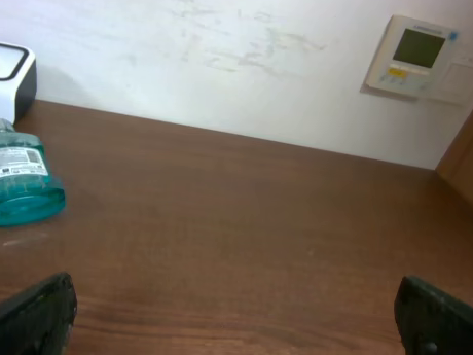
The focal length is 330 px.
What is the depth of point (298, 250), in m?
0.39
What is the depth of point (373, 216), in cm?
49.5
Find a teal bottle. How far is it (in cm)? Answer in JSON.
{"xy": [16, 197], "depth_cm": 30.8}
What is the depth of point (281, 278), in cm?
34.1
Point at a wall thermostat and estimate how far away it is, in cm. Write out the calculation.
Pixel: (414, 52)
Edges: (400, 92), (424, 22)
Size in the image = sqrt((424 - 400)^2 + (92 - 22)^2) = 74 px
Actual size: about 12.6 cm
Depth = focal length * actual size / size in the image = 330 * 12.6 / 74 = 56.2 cm
